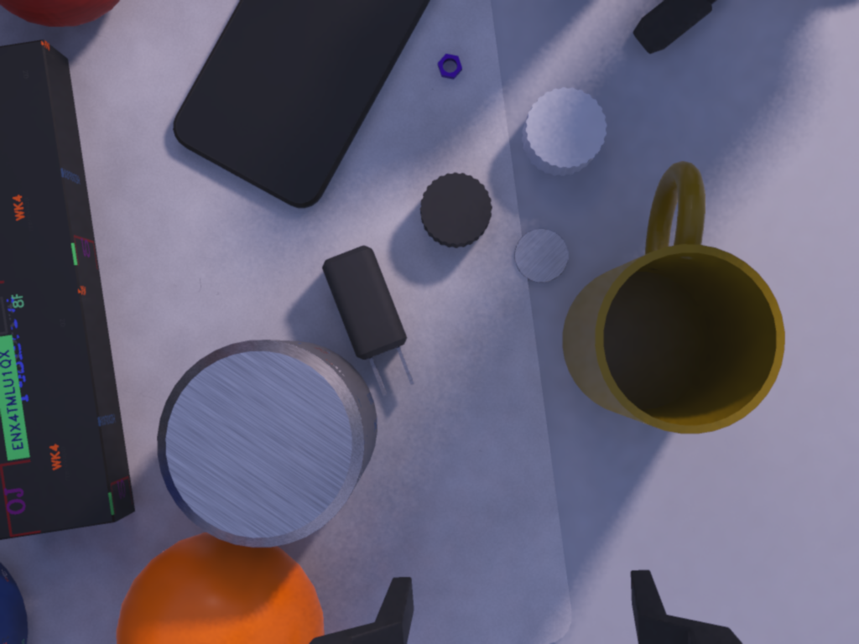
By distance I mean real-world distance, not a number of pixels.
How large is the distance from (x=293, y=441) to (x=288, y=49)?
7.59 inches

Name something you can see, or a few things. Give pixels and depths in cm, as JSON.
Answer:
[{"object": "can", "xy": [266, 440], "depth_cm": 44.6}, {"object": "nut", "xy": [453, 59], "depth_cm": 55.4}]

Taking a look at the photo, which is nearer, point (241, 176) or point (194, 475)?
point (194, 475)

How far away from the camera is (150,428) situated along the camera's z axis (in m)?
0.556

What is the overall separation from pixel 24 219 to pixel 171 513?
142 millimetres

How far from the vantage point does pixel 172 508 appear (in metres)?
0.555

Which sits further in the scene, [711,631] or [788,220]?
[788,220]

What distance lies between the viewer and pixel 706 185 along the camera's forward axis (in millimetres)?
558

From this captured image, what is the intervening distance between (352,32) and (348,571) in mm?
236

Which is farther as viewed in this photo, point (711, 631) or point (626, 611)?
point (626, 611)

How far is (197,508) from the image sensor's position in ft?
1.461

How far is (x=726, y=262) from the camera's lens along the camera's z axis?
1.460 feet

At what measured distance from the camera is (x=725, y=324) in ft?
1.699

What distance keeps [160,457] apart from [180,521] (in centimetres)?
11.5

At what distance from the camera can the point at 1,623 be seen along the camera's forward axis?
51.8 centimetres

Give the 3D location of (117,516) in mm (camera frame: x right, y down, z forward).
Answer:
(-130, 81, 524)

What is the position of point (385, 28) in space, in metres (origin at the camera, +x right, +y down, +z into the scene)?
(-0.019, -0.128, 0.551)

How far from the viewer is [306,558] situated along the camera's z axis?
0.554 m
